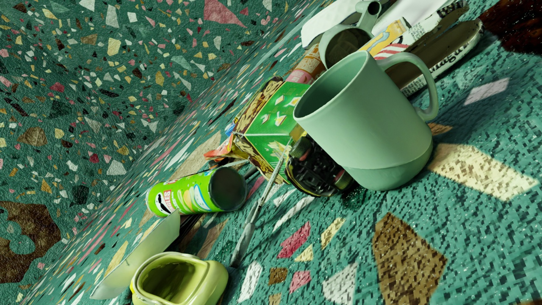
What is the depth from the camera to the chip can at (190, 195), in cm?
67.4
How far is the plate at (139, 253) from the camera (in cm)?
64.7
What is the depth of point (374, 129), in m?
0.304
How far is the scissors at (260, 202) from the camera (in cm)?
44.8
